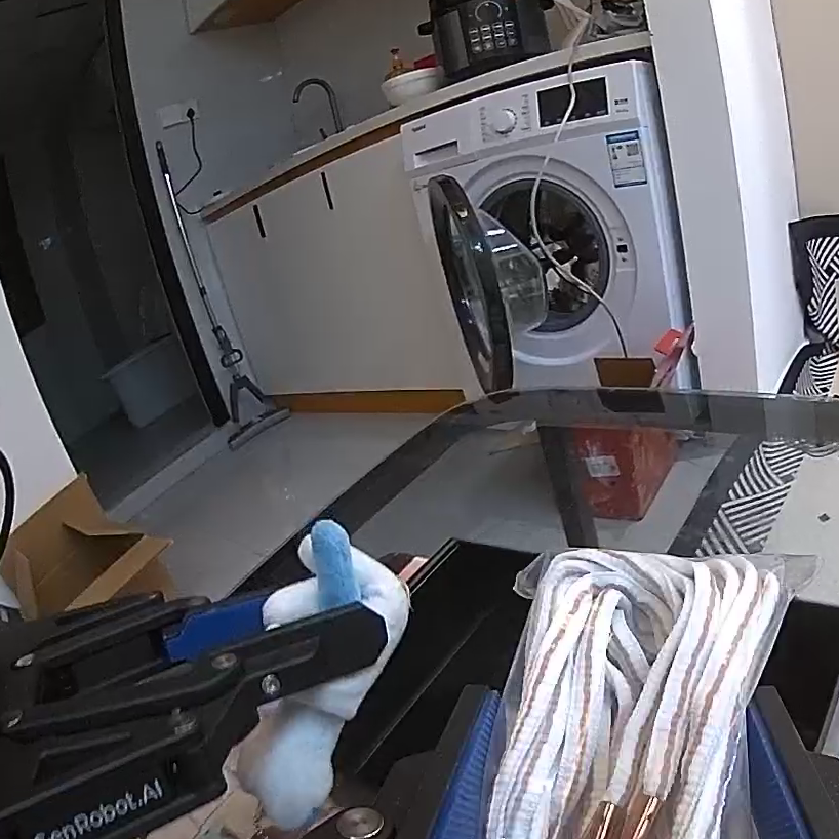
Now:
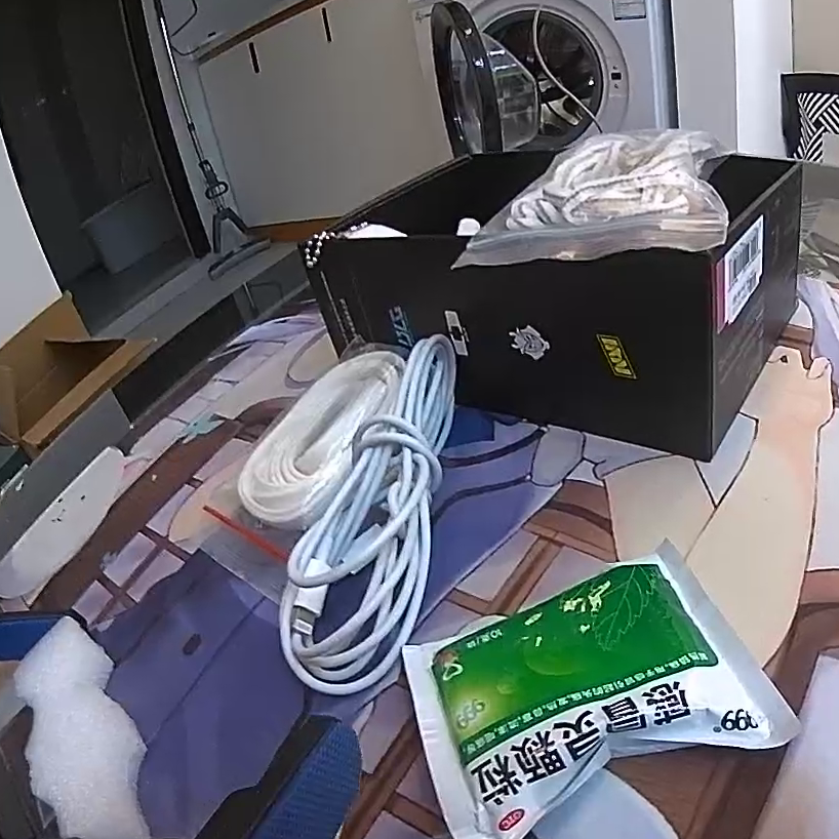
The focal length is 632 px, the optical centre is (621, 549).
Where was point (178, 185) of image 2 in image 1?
[193, 349]
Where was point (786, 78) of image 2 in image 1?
[793, 226]
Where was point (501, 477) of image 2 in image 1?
out of view
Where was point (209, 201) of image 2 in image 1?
[225, 369]
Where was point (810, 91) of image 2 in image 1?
[819, 236]
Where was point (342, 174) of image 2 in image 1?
[354, 345]
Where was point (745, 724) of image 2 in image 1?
out of view
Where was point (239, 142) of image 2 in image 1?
[251, 307]
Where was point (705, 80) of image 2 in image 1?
[713, 246]
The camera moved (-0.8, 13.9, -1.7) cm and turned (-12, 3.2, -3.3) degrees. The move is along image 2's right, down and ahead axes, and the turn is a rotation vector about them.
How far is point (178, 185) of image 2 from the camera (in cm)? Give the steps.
In image 1: (193, 349)
Lens distortion: too large to triangulate
Depth by eye ≈ 157.8 cm
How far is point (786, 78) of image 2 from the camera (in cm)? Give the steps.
In image 1: (793, 226)
Lens distortion: too large to triangulate
Depth by eye ≈ 123.8 cm
